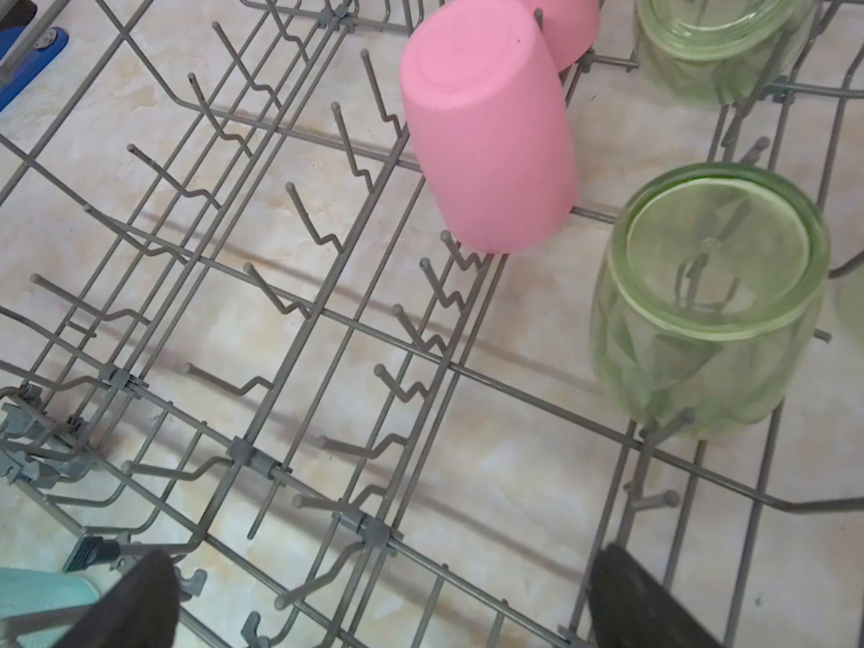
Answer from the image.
(1) Left or right of the claw is the pink cup located at x=480, y=87?
A. right
B. left
Solution: A. right
(2) Would the pink cup located at x=480, y=87 remain out ahead of the end effector after it moves 0.1 m forward?
A. No
B. Yes
Solution: B. Yes
